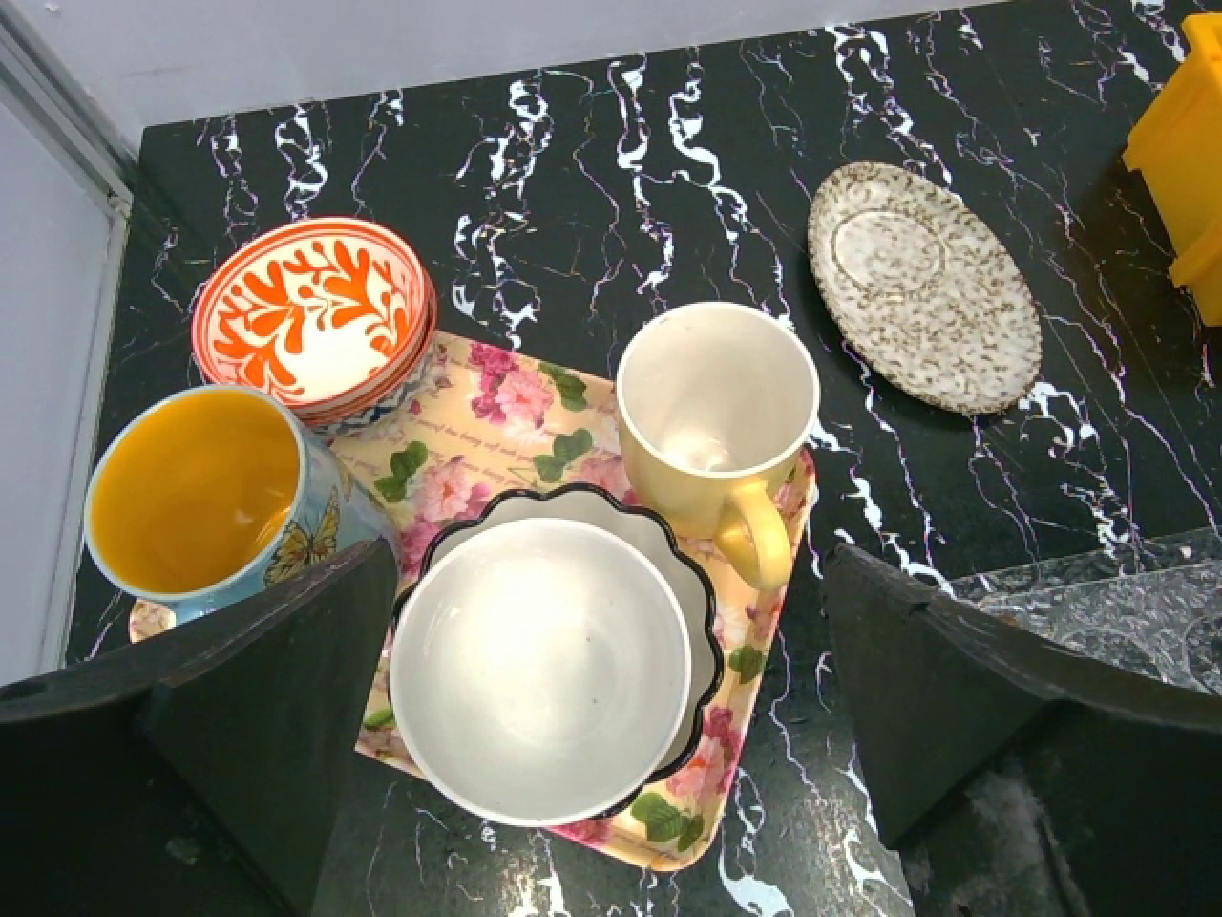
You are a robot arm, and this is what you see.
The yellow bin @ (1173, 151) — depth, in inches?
17.1 inches
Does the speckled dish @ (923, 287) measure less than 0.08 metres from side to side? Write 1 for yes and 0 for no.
0
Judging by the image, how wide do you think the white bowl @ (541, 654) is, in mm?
113 millimetres
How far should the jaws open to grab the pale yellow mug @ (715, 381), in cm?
6.8 centimetres
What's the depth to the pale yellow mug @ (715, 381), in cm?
34.6 centimetres
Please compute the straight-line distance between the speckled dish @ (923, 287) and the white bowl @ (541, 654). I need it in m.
0.299 metres
